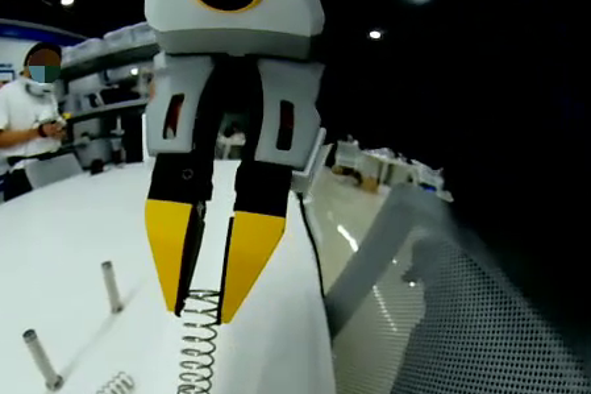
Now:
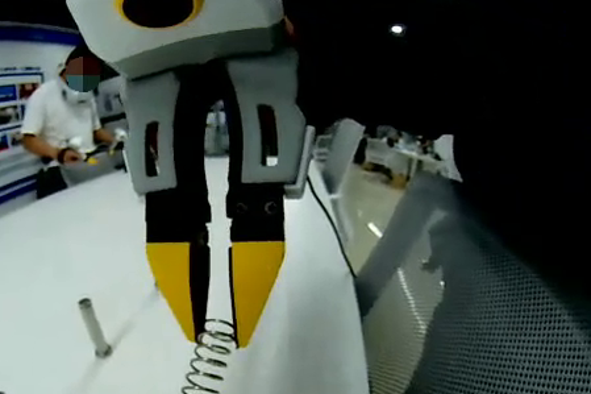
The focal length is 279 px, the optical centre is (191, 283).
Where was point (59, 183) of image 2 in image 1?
[25, 186]
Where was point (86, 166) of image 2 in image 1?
[51, 168]
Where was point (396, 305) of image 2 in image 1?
[372, 325]
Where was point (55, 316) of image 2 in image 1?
[8, 338]
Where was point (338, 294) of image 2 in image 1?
[308, 313]
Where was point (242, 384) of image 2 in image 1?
out of view
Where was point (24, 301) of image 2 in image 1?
out of view
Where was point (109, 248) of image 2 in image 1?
[67, 259]
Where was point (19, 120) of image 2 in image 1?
out of view
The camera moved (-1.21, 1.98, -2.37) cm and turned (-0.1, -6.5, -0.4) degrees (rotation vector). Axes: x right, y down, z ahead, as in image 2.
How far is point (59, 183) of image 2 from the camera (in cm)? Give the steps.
In image 1: (25, 186)
Lens distortion: too large to triangulate
Depth by eye ≈ 132.7 cm
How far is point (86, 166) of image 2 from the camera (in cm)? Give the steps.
In image 1: (51, 168)
Lens distortion: too large to triangulate
Depth by eye ≈ 135.9 cm
